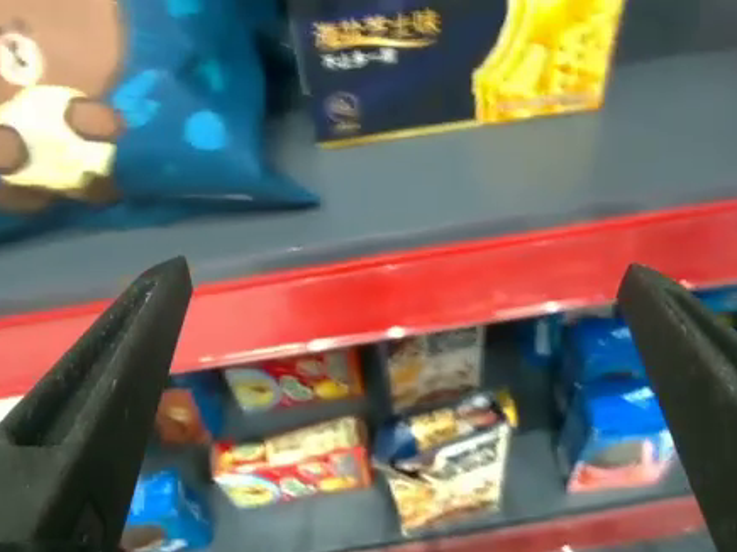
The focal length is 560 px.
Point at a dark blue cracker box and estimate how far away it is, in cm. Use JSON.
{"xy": [419, 66], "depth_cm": 26.2}
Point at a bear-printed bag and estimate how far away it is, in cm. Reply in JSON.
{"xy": [80, 109], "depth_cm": 20.4}
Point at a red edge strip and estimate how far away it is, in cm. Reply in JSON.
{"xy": [527, 273], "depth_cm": 24.1}
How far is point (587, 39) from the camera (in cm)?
26.5
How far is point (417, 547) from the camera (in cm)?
51.2
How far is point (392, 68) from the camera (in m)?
0.260
